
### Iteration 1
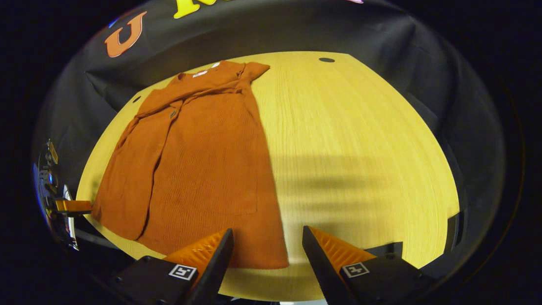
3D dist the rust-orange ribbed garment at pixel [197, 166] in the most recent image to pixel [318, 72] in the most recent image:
36.6 cm

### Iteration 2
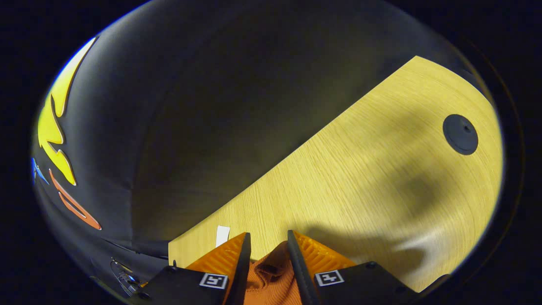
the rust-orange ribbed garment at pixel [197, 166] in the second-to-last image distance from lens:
21.4 cm
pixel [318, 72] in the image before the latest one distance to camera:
34.4 cm
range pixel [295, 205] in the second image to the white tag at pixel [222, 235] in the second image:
22.2 cm
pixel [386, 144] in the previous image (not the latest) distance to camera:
19.4 cm
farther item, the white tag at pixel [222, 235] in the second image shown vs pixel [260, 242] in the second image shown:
the white tag at pixel [222, 235] in the second image shown
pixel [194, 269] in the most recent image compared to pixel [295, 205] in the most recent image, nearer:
pixel [194, 269] in the most recent image
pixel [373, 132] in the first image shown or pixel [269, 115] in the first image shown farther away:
pixel [269, 115] in the first image shown
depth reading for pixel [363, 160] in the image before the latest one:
18.6 cm
